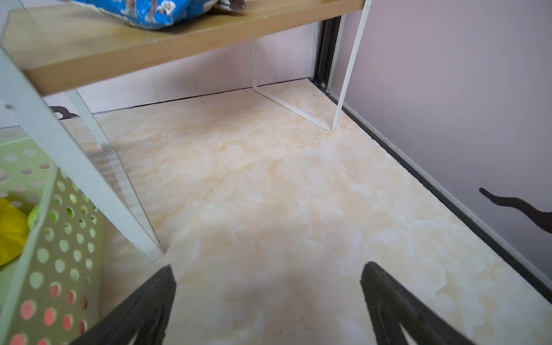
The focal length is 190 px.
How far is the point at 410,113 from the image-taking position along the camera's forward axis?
0.301 m

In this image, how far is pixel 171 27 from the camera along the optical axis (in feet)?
0.378

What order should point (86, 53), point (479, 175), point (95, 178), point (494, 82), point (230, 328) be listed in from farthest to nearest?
1. point (479, 175)
2. point (494, 82)
3. point (230, 328)
4. point (95, 178)
5. point (86, 53)

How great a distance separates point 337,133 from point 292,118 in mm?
82

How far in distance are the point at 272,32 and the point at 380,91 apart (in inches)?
10.86

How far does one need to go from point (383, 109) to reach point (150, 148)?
0.392m

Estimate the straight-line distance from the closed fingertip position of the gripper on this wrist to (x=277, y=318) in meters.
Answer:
0.089

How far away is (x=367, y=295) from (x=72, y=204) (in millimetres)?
221

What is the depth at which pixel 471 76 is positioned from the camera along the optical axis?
0.741 ft

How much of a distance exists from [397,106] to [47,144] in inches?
15.67

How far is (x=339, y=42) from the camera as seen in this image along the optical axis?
16.43 inches

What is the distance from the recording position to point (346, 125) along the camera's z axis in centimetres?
33.1

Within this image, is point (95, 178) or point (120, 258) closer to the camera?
point (95, 178)

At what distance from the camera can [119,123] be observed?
0.344m

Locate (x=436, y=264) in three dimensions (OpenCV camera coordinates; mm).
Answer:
(157, 88, 180)

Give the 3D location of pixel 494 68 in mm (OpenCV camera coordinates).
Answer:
(244, -96, 208)

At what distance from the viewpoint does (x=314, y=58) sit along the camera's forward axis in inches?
19.06

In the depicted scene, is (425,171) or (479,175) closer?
(479,175)

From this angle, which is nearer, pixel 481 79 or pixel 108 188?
pixel 108 188

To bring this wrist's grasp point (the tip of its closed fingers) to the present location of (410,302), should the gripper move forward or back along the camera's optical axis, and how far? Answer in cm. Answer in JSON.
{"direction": "back", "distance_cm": 2.8}

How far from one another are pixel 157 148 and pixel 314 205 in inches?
9.55

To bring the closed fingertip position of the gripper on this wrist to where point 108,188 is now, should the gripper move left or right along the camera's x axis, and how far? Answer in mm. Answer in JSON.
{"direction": "left", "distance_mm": 97}

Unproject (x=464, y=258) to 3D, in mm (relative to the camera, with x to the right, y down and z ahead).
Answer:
(186, 85, 183)

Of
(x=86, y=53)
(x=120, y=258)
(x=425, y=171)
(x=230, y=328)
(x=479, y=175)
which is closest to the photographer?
(x=86, y=53)

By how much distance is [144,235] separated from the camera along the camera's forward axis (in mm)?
155

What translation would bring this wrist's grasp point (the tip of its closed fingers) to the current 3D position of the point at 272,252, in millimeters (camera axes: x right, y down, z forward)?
(5, 31, 94)

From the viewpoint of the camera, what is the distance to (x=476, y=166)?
9.42 inches
